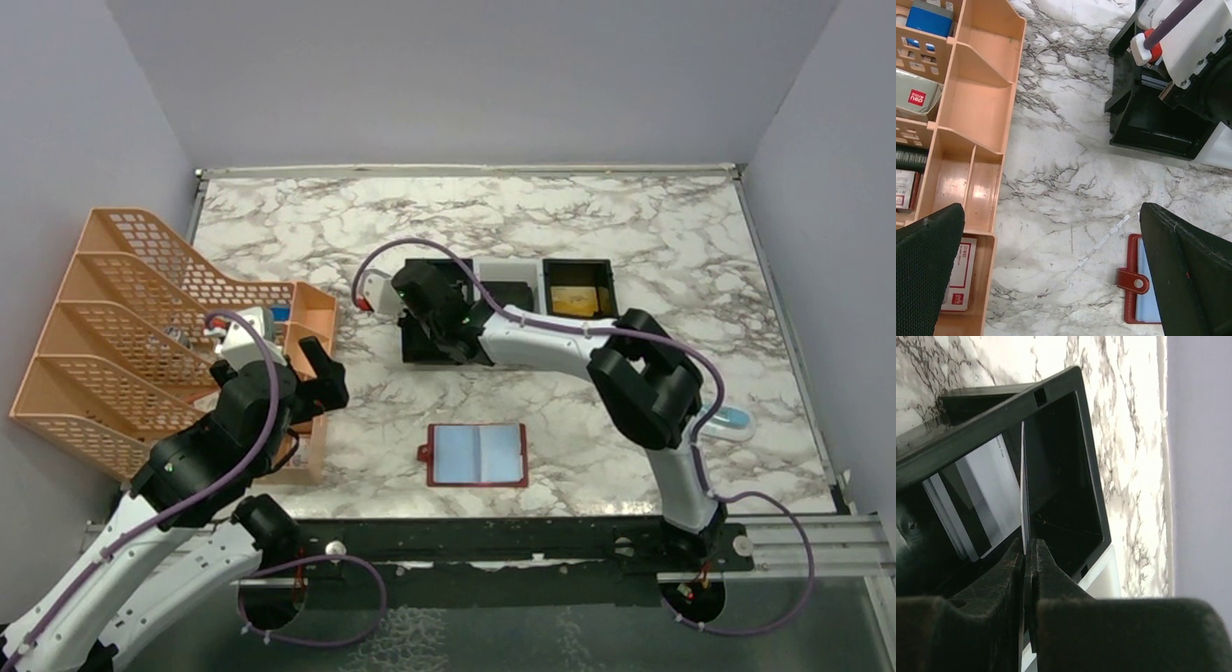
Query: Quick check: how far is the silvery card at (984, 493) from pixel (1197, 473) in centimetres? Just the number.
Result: 40.2
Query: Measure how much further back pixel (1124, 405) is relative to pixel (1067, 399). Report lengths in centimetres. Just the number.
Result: 19.1
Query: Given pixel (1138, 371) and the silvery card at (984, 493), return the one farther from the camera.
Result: pixel (1138, 371)
